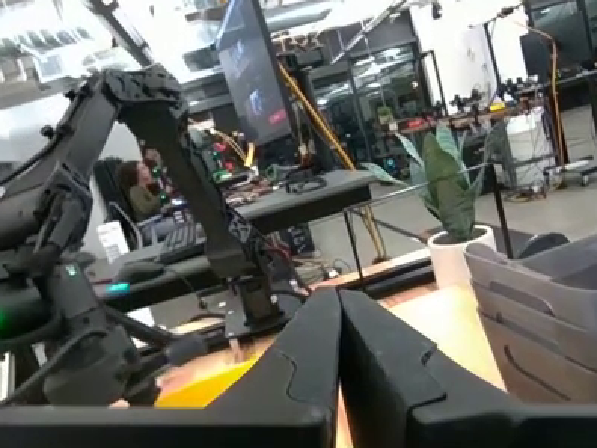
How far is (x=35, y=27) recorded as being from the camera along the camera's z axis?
12.352ft

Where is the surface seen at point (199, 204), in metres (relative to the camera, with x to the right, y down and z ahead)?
(-0.139, -0.028, 0.691)

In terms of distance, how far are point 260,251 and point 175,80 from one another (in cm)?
27.3

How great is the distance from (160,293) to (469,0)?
4.544 metres

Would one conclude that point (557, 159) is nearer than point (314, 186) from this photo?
No

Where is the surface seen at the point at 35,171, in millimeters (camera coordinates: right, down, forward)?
(-242, -48, 446)

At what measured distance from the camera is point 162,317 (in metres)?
1.072

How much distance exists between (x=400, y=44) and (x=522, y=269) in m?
4.813

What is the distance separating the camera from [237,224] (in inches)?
28.57

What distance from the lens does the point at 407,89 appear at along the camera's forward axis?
471.5cm

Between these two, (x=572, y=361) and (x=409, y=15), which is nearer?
(x=572, y=361)

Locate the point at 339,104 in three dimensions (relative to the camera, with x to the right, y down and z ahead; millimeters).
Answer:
(398, -1146, 4711)

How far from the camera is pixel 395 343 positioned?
0.076 metres

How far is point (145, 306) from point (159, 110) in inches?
24.98

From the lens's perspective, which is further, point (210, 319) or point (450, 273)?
point (210, 319)

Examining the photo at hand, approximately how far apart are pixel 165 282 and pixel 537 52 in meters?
4.233

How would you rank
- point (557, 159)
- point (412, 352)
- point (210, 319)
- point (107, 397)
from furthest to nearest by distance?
point (557, 159) > point (210, 319) > point (107, 397) > point (412, 352)

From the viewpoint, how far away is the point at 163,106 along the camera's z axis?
0.606m

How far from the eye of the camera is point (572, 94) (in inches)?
159.79

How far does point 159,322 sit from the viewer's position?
1046 millimetres

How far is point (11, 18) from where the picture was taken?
12.198 feet

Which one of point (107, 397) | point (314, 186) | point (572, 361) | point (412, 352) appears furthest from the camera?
point (314, 186)

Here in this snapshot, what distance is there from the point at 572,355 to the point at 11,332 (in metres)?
0.378
